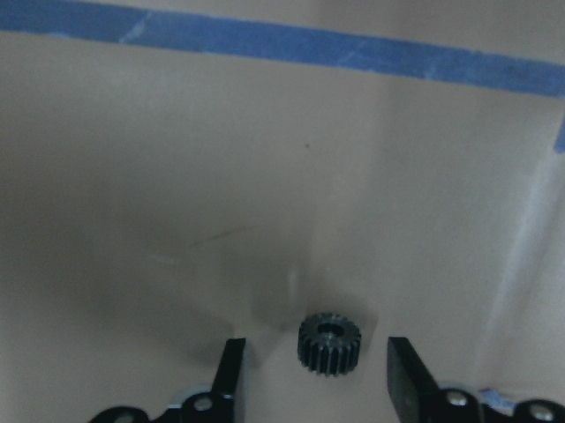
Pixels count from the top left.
Camera-to-surface at (180, 173) range?
(1) 6.5 cm
(2) 13.2 cm
-> 2
Which is more close to camera, the surface at (207, 31) or the surface at (355, 373)?
(1) the surface at (207, 31)
(2) the surface at (355, 373)
-> 1
Find out if the surface at (136, 261) is farther than 20 cm from the camera
(1) Yes
(2) No
-> 2
Find the distance between the surface at (4, 167) and the camera.
(1) 5.0 cm
(2) 12.8 cm
(3) 8.0 cm
(4) 3.1 cm
-> 2
For this image, determine the depth of the surface at (177, 129).
(1) 120.9 cm
(2) 27.0 cm
(3) 57.1 cm
(4) 12.7 cm
-> 4
How far into the scene is the surface at (230, 158), counting from the camera?
(1) 6.3 cm
(2) 13.1 cm
-> 2
what is distance between the surface at (180, 173) and the surface at (177, 129)
(1) 1.4 cm
(2) 3.0 cm
-> 1
